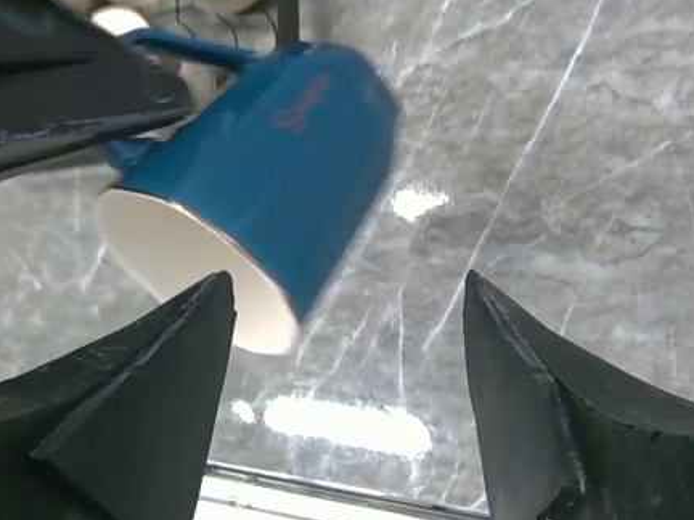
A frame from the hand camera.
Looking through the camera, the mug at column 275, row 170 is about 207mm away.
Weighing the point at column 65, row 445 against the point at column 510, row 154 for camera distance, the nearer is the point at column 65, row 445.
Along the camera's viewing axis, the point at column 362, row 111 is 238mm out.
